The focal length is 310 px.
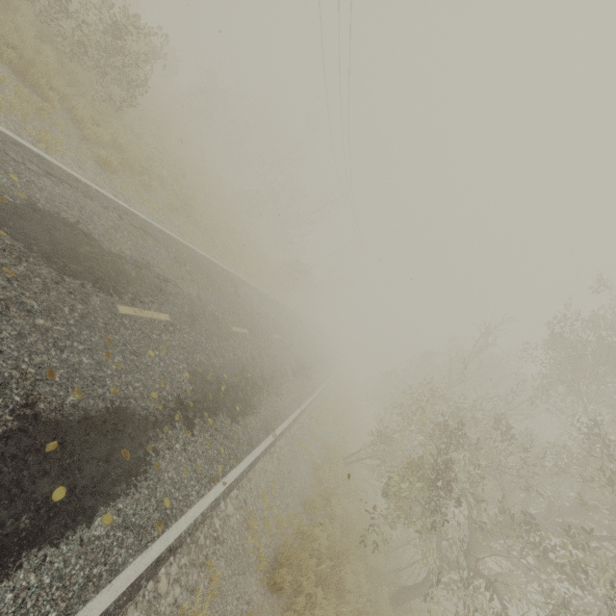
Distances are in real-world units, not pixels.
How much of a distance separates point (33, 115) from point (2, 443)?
7.48 meters

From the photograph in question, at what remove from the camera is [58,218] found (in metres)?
5.35

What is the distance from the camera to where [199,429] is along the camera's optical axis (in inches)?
233

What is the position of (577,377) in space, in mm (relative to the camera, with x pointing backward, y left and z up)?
(-12039, -10515, -2728)

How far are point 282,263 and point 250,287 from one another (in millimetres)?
12876

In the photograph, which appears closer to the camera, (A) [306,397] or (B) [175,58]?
(A) [306,397]

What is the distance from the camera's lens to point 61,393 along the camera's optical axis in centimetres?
372

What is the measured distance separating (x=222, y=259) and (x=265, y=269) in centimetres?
911

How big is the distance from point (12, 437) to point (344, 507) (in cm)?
1144

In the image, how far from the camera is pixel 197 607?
4188 millimetres

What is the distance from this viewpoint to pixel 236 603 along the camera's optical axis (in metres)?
4.83

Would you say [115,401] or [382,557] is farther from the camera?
[382,557]

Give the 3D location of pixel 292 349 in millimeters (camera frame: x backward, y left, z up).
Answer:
(-17719, 914, -2409)

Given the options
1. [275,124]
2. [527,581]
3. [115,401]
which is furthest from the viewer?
[275,124]

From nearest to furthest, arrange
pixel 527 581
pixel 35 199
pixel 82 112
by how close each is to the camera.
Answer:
pixel 35 199
pixel 82 112
pixel 527 581

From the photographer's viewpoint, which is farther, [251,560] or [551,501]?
[551,501]

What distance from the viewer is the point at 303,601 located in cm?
612

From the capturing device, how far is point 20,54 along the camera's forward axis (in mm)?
7426

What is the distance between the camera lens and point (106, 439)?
3.98 meters

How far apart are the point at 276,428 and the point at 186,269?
226 inches

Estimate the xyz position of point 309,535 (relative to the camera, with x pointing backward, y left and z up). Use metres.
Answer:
(-7.79, -0.04, -5.76)

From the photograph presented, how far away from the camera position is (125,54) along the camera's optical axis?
10125 mm
